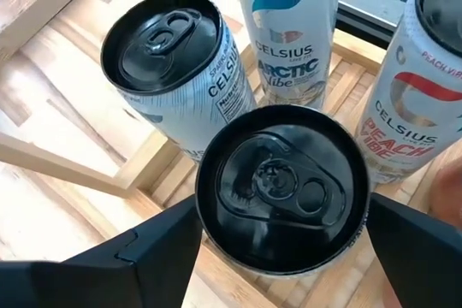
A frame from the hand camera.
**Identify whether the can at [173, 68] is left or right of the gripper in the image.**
From what I can see, left.

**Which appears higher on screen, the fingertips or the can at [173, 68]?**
In the image, the can at [173, 68] appears higher than the fingertips.

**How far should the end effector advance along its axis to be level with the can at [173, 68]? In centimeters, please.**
The can at [173, 68]: 2.4 cm.

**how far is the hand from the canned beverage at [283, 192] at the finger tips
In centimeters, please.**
I'd put it at 2.3 cm.

